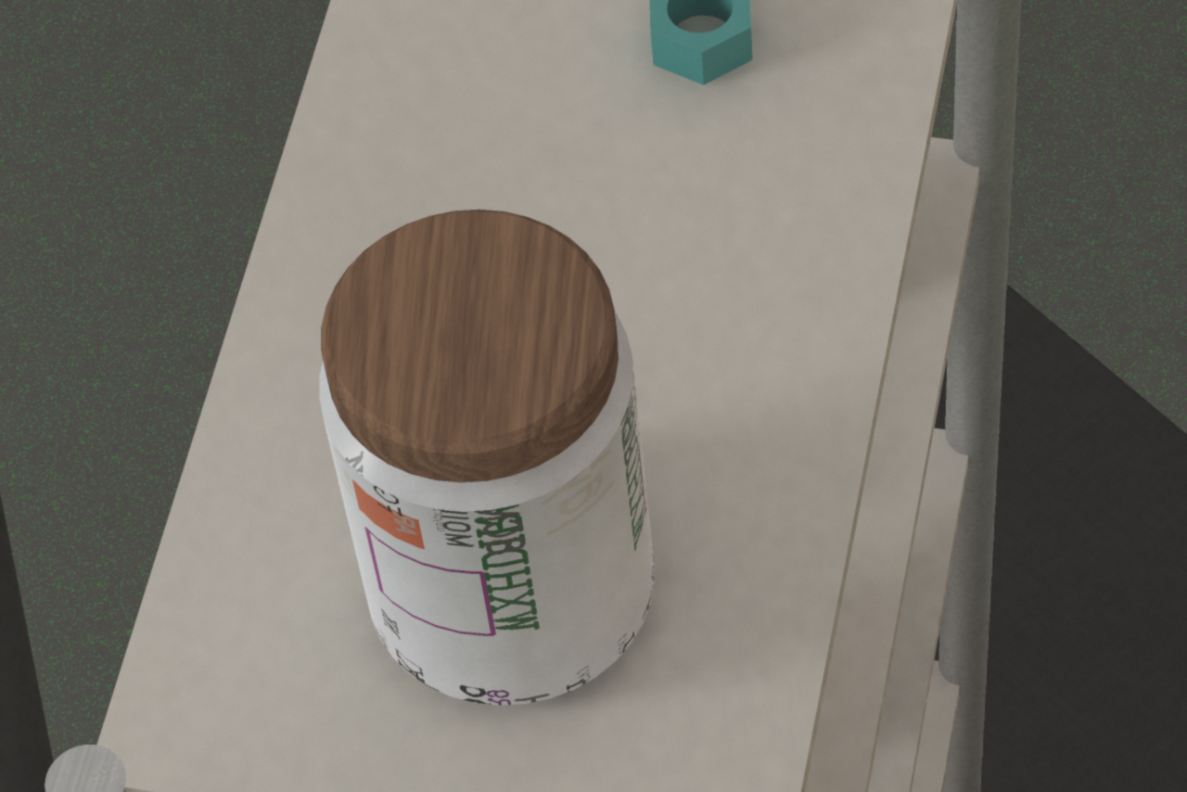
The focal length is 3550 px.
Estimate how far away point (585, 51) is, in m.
0.918
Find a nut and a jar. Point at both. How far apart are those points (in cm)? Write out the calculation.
Nut: pixel (703, 47), depth ≈ 89.9 cm
Jar: pixel (489, 454), depth ≈ 72.5 cm
Difference in the image plane ≈ 11.2 cm
Depth difference = 89.9 - 72.5 = 17.4 cm
Total distance = sqrt(difference in the image plane^2 + depth difference^2) = sqrt(11.2^2 + 17.4^2) = 20.7 cm
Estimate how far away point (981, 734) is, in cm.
141.8
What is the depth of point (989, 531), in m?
1.284
